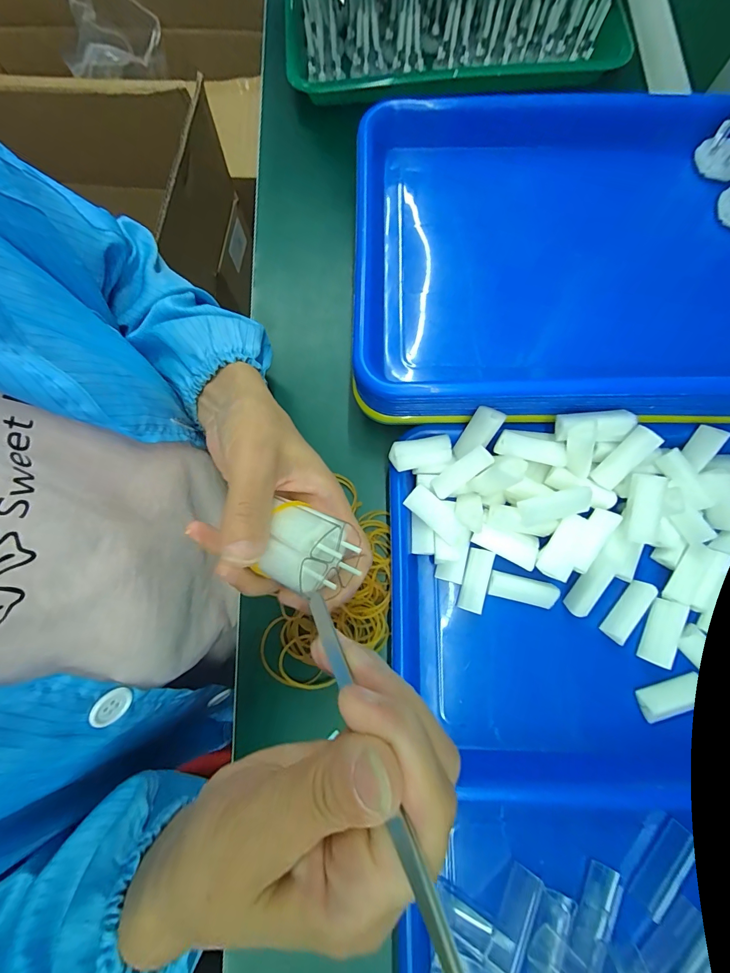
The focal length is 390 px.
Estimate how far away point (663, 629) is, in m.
0.27
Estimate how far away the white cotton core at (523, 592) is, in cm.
28.0
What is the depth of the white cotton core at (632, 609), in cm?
27.7
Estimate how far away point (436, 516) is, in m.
0.28
